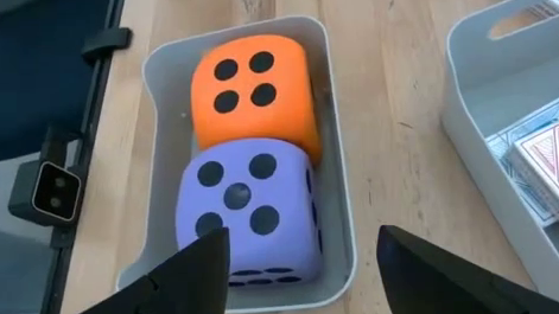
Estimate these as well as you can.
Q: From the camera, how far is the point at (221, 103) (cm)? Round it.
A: 25 cm.
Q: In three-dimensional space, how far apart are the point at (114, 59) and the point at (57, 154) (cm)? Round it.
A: 13 cm.
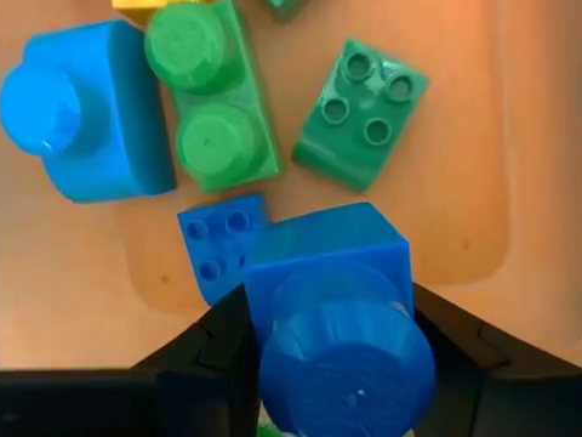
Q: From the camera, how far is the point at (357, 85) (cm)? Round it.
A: 14 cm.
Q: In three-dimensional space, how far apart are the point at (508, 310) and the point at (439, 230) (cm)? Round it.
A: 5 cm.
